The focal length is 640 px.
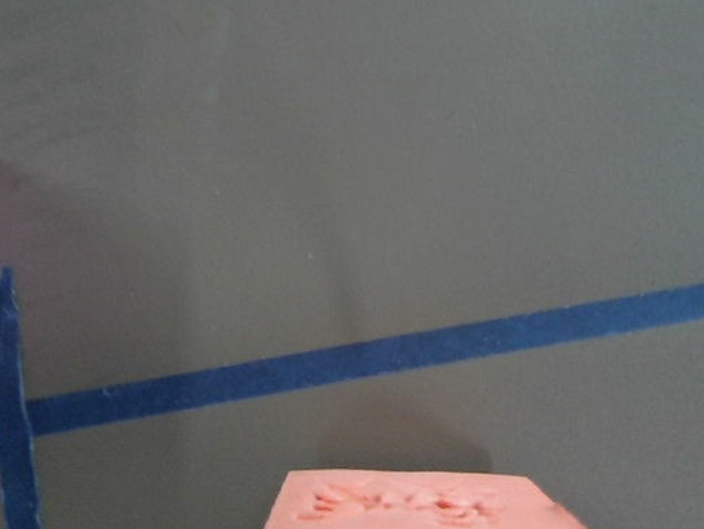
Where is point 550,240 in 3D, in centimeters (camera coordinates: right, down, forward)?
(5.7, -0.7, 18.2)

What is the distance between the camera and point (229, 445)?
0.175 meters

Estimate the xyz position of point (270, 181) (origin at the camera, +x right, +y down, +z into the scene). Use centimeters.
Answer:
(-2.3, -2.4, 18.2)

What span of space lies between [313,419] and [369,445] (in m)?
0.017

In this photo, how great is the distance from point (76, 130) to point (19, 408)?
0.078 meters

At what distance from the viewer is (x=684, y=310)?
0.181m

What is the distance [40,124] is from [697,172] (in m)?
0.190

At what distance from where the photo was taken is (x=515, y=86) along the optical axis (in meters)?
0.186

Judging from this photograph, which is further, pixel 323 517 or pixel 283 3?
pixel 283 3

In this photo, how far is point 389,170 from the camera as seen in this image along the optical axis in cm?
18.3

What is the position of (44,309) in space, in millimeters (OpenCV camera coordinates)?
(-84, 12, 178)

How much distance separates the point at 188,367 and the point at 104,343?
0.078ft

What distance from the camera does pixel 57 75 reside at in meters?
0.184

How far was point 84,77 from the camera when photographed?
0.605ft

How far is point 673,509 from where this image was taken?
17.6cm

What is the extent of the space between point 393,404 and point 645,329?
0.075 metres

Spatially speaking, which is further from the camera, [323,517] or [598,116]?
[598,116]

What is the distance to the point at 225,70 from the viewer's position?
0.607ft

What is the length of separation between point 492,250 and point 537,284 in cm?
1.6

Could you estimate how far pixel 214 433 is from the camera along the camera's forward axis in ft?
0.575
